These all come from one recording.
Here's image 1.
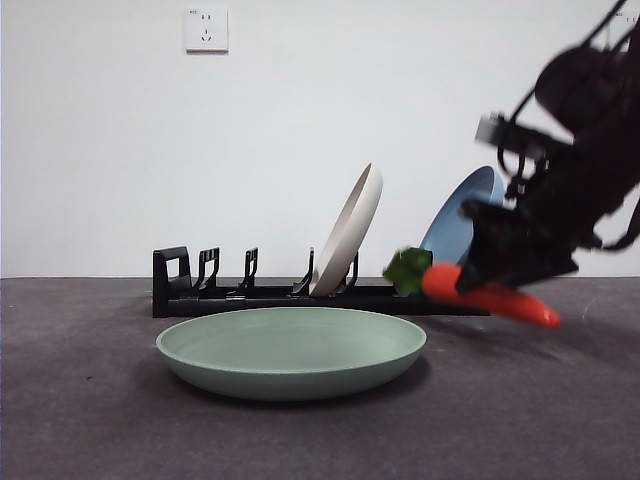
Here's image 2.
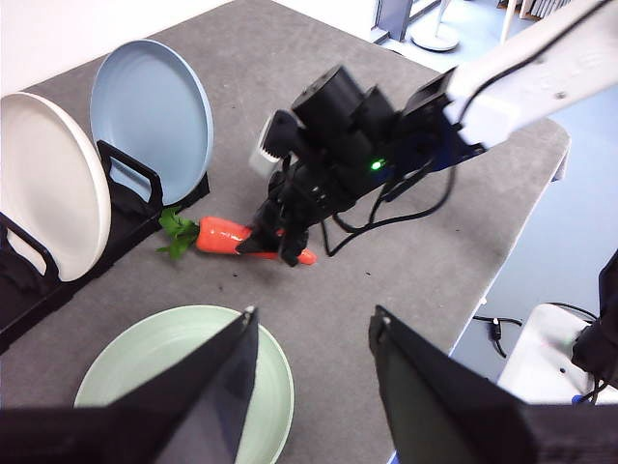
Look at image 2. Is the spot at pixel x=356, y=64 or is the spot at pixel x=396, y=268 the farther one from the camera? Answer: The spot at pixel x=356, y=64
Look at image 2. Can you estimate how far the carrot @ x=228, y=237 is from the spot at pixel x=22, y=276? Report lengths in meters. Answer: Around 0.23 m
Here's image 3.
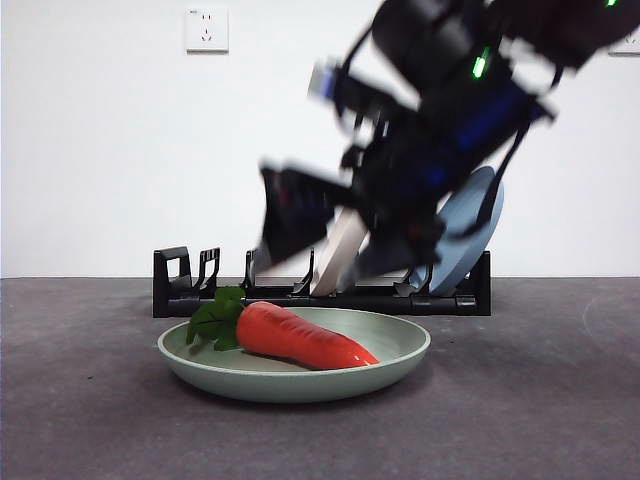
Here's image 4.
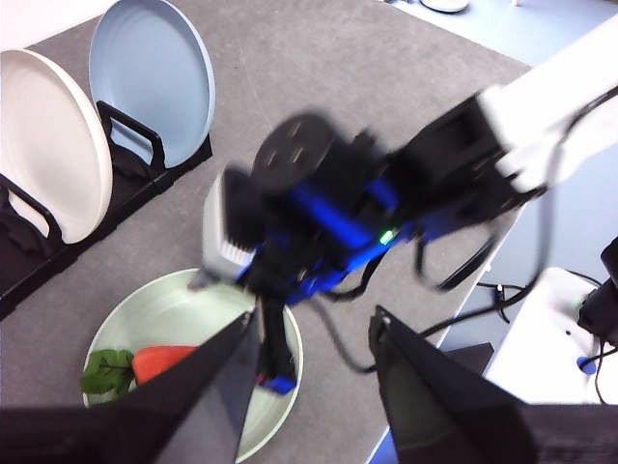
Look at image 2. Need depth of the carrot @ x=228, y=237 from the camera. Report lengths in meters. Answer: Around 0.54 m
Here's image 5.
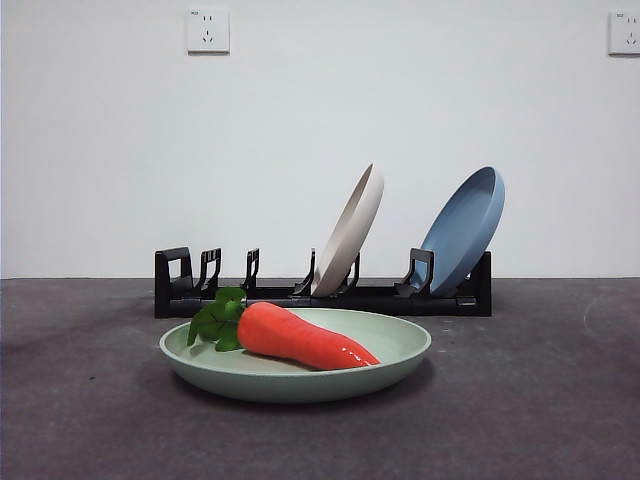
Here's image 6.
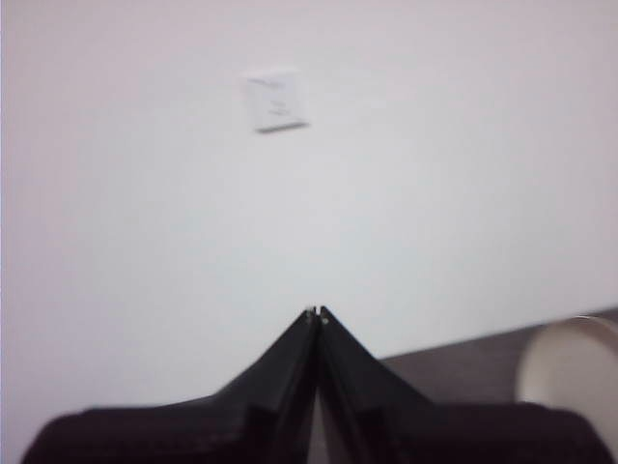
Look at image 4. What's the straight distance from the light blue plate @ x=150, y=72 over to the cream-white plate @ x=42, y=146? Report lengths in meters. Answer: Around 0.16 m
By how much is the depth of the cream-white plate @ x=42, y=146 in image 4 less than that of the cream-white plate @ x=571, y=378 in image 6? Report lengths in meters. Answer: 0.14 m
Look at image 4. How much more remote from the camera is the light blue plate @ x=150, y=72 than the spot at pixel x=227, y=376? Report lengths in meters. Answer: Around 0.45 m
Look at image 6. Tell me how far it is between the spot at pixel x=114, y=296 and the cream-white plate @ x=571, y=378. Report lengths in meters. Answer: Around 0.71 m
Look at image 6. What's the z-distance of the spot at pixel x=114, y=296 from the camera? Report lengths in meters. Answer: Around 0.74 m
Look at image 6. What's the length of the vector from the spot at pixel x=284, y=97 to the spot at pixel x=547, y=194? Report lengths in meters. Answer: Around 0.51 m
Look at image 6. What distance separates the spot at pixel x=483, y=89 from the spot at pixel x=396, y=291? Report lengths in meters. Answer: Around 0.40 m
